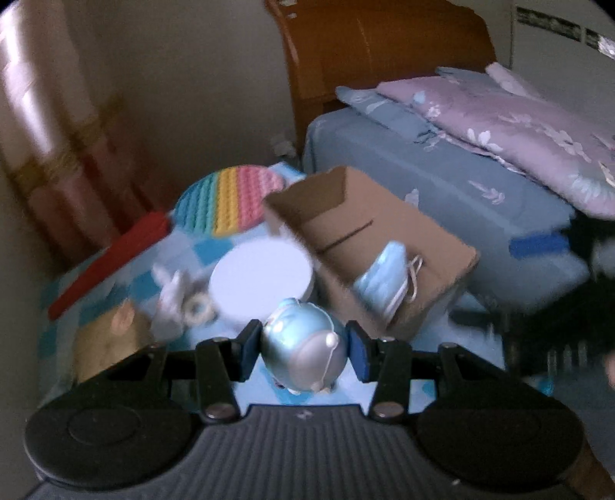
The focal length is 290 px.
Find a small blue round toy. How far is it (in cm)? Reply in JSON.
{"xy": [304, 342], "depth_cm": 12.1}
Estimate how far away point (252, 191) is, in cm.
47.3
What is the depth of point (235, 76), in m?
0.934
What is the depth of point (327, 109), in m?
1.043
